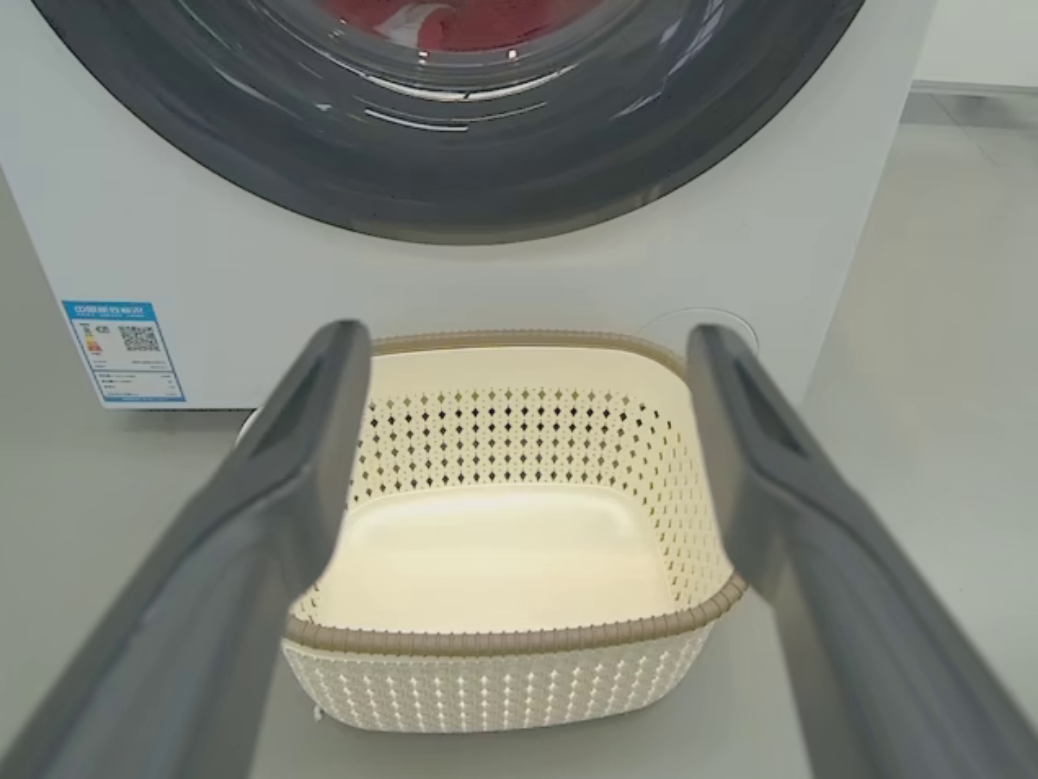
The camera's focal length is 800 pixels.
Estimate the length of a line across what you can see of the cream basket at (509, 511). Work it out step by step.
Physical size ≈ 24.1 cm
Opposite edges: (503, 336), (518, 728)
Size in pixels = √((518 − 503)² + (728 − 336)²) = 392 px
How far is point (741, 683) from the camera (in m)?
0.517
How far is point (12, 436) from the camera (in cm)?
64.7
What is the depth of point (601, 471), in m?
0.615
